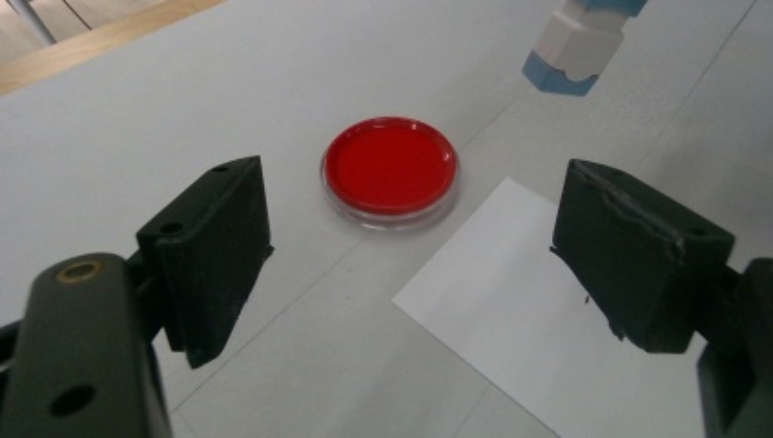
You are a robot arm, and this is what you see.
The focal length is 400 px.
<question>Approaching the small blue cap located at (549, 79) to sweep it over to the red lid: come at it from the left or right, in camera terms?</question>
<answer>right</answer>
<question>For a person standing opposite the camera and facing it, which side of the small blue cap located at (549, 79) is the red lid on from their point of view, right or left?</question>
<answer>right</answer>
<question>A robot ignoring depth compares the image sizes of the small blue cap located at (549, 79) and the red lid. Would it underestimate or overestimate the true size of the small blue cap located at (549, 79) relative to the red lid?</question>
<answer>overestimate</answer>
